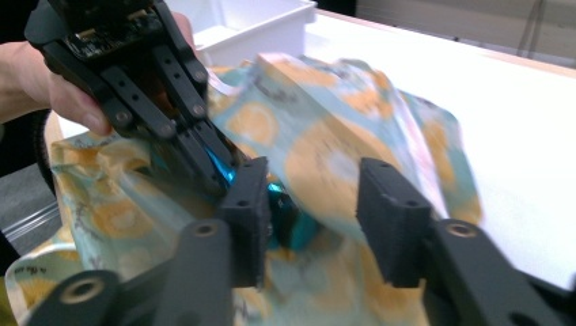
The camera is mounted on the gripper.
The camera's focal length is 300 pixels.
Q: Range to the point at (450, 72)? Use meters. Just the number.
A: 0.383
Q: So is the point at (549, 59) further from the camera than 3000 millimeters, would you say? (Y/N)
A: N.
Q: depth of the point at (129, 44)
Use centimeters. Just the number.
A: 16.2
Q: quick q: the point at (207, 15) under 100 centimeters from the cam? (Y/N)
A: Y.
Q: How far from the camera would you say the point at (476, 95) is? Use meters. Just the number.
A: 0.341
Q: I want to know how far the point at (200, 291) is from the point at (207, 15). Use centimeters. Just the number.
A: 65.3
